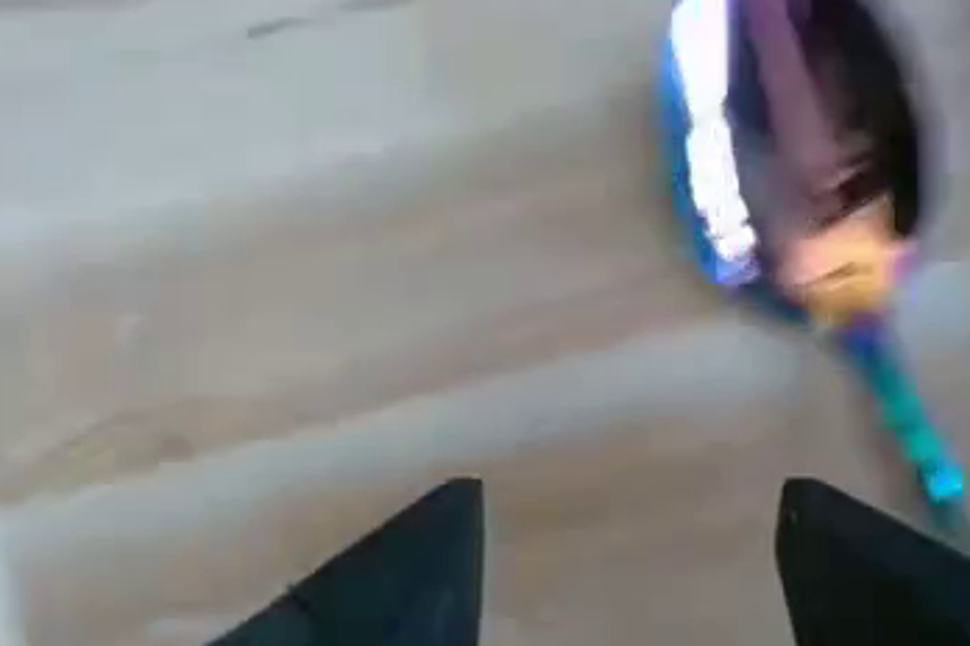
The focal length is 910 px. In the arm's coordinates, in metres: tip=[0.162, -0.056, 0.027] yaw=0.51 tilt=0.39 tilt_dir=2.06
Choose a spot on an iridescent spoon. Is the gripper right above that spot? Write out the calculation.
Iridescent spoon: at (801, 126)
Spot straight below the gripper: (615, 477)
Offset right in the picture ≈ 0.030 m
Offset up in the picture ≈ 0.059 m
Picture right, in the arm's axes = (cos(yaw), sin(yaw)) = (cos(0.51), sin(0.51)) = (0.873, 0.488)
Picture up, in the arm's axes = (-sin(yaw), cos(yaw)) = (-0.488, 0.873)
Move = offset right × picture right + offset up × picture up = 0.030 × (0.873, 0.488) + 0.059 × (-0.488, 0.873) = (-0.003, 0.066) m
Goal = tip + move = (0.162, -0.056) + (-0.003, 0.066) = (0.159, 0.010) m
Distance to move = √((-0.003)² + 0.066²) = 0.066 m
Lined up (within 0.02 m)? 0.066 ≥ 0.02, so no
